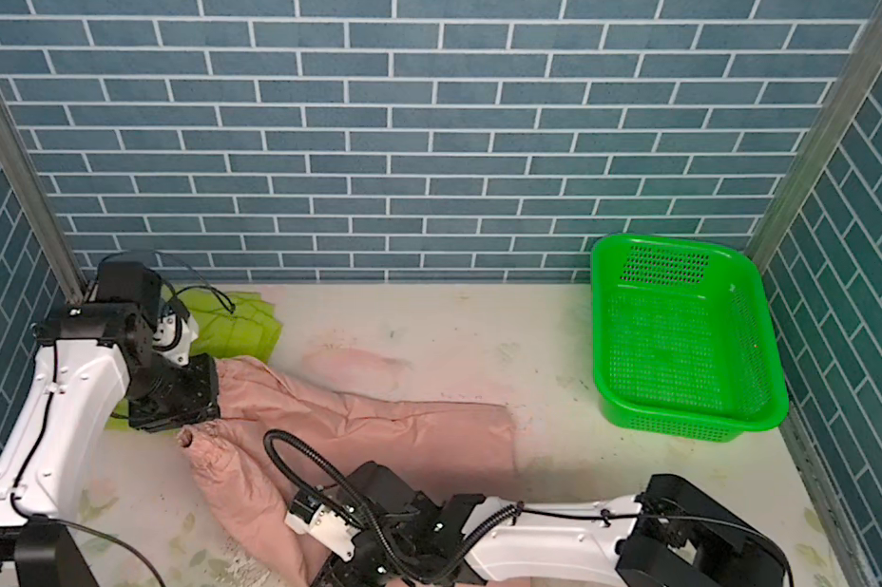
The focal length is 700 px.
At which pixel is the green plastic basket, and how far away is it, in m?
(685, 332), 1.182 m
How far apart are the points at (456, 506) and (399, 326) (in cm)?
53.6
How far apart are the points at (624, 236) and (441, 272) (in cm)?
32.3
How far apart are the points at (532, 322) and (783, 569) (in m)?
0.717
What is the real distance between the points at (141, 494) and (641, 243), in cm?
89.7
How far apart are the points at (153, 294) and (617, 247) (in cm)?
80.2
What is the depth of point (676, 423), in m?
0.996
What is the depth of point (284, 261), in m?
1.262
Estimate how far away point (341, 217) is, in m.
1.188
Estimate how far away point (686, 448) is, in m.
1.034
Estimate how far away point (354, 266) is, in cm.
126.9
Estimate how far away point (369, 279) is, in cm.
128.6
